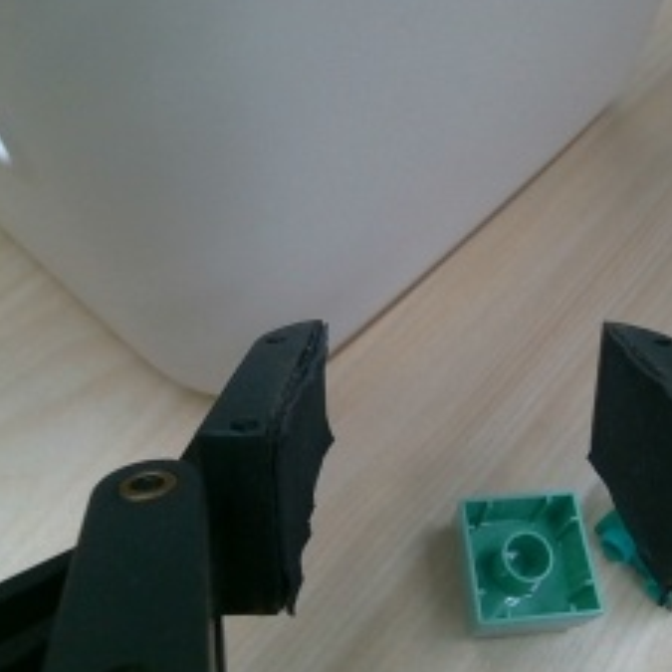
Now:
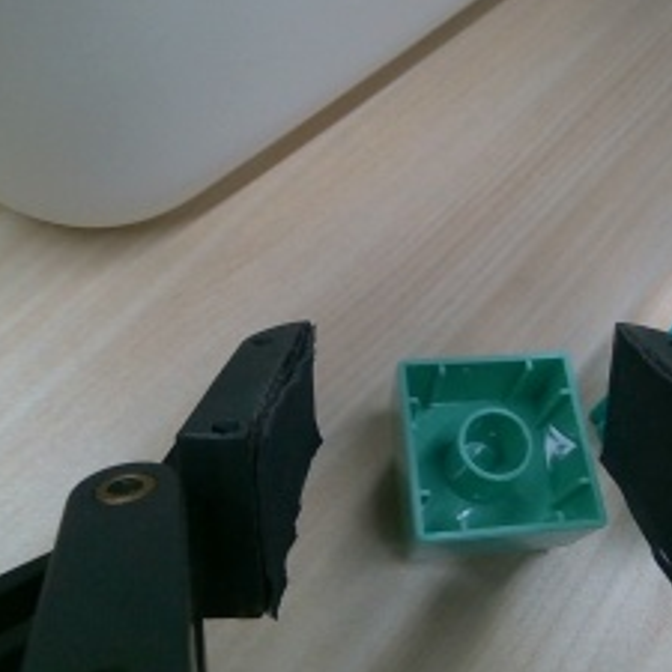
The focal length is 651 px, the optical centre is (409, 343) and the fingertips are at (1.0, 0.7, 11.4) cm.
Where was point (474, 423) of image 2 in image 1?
[513, 541]
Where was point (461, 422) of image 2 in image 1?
[504, 540]
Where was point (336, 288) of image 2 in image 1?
[408, 433]
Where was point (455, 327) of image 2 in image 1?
[494, 461]
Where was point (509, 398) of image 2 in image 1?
[535, 519]
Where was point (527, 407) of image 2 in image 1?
[548, 525]
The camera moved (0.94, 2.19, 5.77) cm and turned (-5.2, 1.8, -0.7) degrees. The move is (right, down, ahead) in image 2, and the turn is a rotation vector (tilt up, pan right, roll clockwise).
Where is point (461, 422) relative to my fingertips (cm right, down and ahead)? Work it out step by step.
Same point in image 1: (504, 540)
Lens distortion: small
With the camera's turn undone = (504, 540) rotated by (5.2, -1.8, 0.7) degrees = (479, 477)
Shift in y = 477 - 422 = 55 px
Pixels from centre = 477 - 343 = 134 px
Depth = (focal length * move down - pixels from centre * move ahead) / shift = (651 * 2.19 - 134 * 5.77) / 55 = (1425.69 - 773.18) / 55 = 652.51 / 55 = 11.9 cm
Right of the camera = (x - centre x) * depth / focal length = (461 - 409) * 11.9 / 651 = 1.0 cm
Down from the camera = (y - centre y) * depth / focal length = (422 - 343) * 11.9 / 651 = 1.4 cm
Offset = (right, down, depth) - fingertips = (1.0, 1.4, 11.9) - (1.0, 0.7, 11.4) = (0.0, 0.7, 0.5) cm
Between the fingers? yes
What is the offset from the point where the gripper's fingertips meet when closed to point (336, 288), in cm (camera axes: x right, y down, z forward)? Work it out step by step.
Same point in image 1: (408, 433)
Lens distortion: small
With the camera's turn undone = (408, 433) rotated by (5.2, -1.8, 0.7) degrees = (387, 373)
Shift in y = 373 - 288 = 85 px
Pixels from centre = 373 - 343 = 30 px
Depth = (focal length * move down - pixels from centre * move ahead) / shift = (651 * 2.19 - 30 * 5.77) / 85 = (1425.69 - 173.1) / 85 = 1252.59 / 85 = 14.7 cm
Right of the camera = (x - centre x) * depth / focal length = (336 - 409) * 14.7 / 651 = -1.6 cm
Down from the camera = (y - centre y) * depth / focal length = (288 - 343) * 14.7 / 651 = -1.2 cm
Offset = (right, down, depth) - fingertips = (-1.6, -1.2, 14.7) - (1.0, 0.7, 11.4) = (-2.6, -1.9, 3.3) cm
Between the fingers? no
